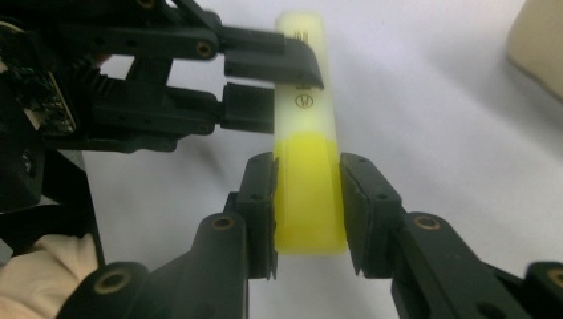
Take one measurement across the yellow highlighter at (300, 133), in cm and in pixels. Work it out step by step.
Actual span ≈ 1.9 cm
Edge pixels: (275, 134), (334, 133)
Apparent span = √((334 - 275)² + (134 - 133)²) = 59 px
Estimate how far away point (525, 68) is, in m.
0.158
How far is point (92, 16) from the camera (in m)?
0.090
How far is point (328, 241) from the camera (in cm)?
7.7
